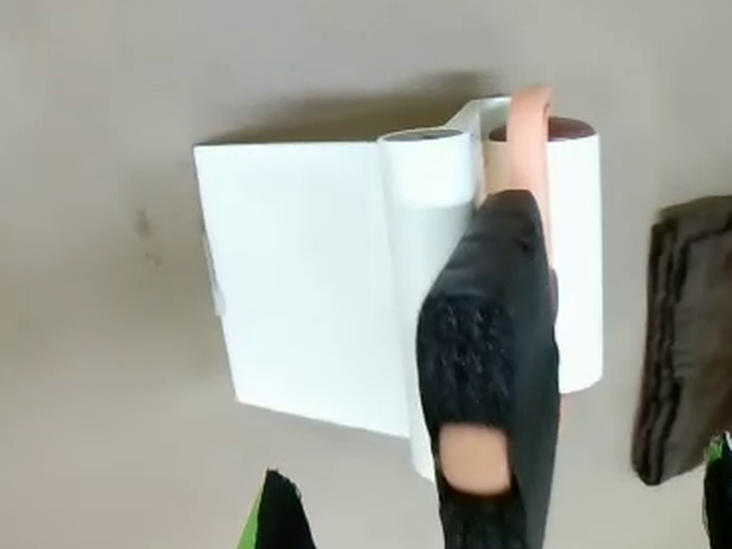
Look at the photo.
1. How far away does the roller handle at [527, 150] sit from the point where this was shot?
Somewhere near 23 centimetres.
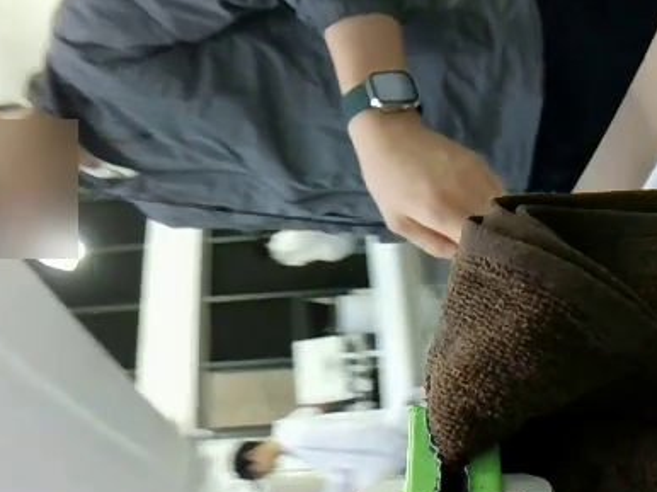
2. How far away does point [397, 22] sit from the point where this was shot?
Somewhere near 53 centimetres.
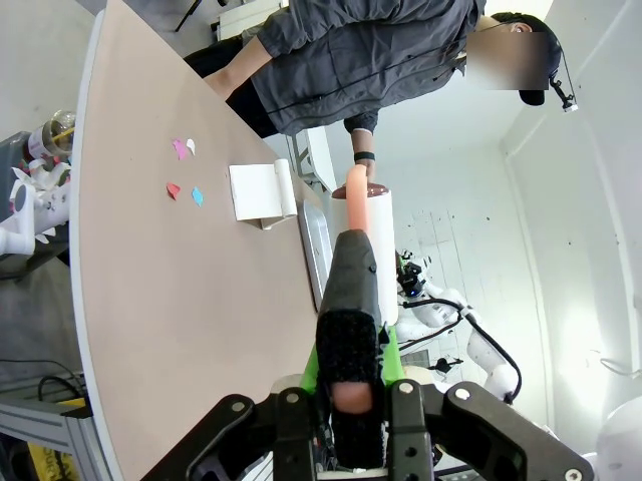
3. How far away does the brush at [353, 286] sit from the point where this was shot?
Somewhere near 12 centimetres.
